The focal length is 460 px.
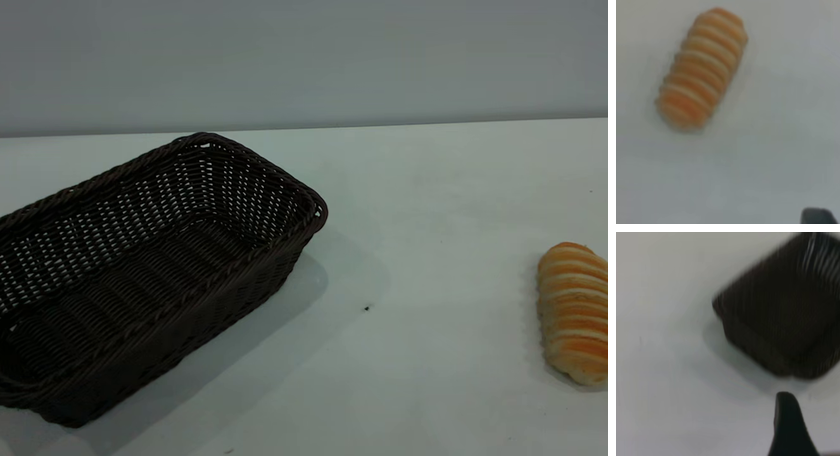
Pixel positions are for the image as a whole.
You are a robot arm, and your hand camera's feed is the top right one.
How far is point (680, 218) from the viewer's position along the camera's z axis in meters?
0.430

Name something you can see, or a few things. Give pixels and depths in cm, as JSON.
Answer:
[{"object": "bread", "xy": [702, 69], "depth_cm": 46.2}]

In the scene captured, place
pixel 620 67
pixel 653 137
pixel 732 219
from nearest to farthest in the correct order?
1. pixel 732 219
2. pixel 653 137
3. pixel 620 67

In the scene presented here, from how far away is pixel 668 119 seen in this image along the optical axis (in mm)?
478

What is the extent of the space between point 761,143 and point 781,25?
0.160 m

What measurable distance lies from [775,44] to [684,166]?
0.610ft

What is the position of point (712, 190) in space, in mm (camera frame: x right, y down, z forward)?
(-15, 77, 446)

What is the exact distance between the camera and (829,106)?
506 mm

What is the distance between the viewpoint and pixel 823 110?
0.503m

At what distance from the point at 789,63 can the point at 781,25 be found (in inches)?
2.12

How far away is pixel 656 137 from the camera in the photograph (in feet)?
1.532

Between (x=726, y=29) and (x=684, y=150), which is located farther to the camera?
(x=726, y=29)

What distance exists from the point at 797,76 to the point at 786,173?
119 millimetres

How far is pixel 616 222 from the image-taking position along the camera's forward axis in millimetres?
422

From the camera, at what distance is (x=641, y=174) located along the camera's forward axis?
1.465 feet

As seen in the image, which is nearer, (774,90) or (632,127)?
(632,127)

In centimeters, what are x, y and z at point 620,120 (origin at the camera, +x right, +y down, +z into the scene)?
(-11.2, 0.9, 47.2)

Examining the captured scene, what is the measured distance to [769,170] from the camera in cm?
46.3
